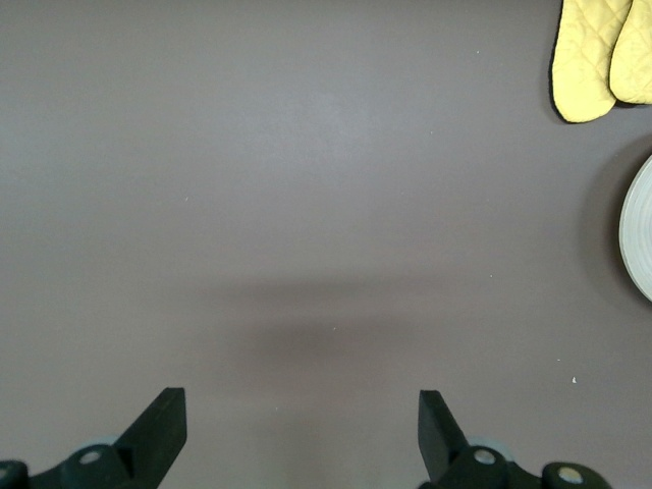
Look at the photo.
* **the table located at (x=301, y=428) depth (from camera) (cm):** 63.8
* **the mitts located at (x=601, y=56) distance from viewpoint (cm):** 55.5
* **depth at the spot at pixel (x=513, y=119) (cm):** 57.0
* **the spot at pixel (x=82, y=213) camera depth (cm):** 58.7
